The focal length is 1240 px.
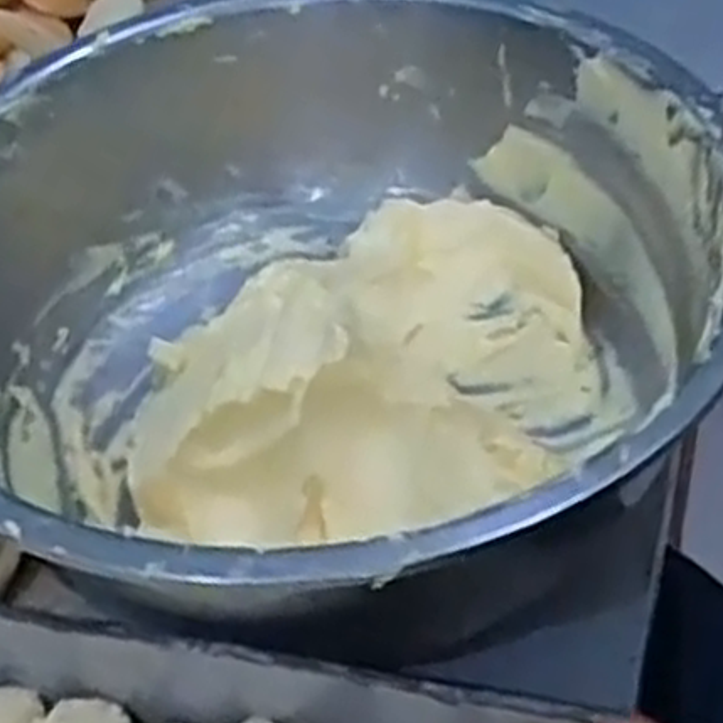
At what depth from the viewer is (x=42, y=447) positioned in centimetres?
63.1

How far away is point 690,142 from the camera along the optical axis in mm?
568

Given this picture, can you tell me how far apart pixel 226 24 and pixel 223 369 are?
204 mm

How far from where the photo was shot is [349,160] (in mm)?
719

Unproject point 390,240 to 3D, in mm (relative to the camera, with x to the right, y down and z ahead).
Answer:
(16, -69, 703)

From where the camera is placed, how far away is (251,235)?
0.726m

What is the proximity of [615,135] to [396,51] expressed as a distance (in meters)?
0.138

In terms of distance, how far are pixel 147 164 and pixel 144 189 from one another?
1.4 cm

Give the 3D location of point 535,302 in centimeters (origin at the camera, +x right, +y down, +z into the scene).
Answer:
(9.4, -3.2, 66.9)

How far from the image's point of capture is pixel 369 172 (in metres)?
0.720

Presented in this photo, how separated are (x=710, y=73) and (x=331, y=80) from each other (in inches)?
32.33

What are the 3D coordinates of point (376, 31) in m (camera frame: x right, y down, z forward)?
(0.008, -0.183, 0.676)

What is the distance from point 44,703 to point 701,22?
1.103m

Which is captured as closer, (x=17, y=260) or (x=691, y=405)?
(x=691, y=405)

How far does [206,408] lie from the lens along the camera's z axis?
22.90 inches

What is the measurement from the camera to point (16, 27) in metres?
0.864

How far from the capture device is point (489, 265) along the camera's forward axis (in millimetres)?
686

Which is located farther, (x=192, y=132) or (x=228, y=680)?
(x=192, y=132)

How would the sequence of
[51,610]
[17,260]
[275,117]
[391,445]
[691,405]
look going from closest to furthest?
[691,405]
[51,610]
[391,445]
[17,260]
[275,117]

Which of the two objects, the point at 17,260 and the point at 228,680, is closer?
the point at 228,680

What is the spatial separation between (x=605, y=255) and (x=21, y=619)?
0.343 meters

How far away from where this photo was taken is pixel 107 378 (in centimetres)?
66.3

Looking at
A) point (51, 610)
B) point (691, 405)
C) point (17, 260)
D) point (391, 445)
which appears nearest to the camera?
point (691, 405)
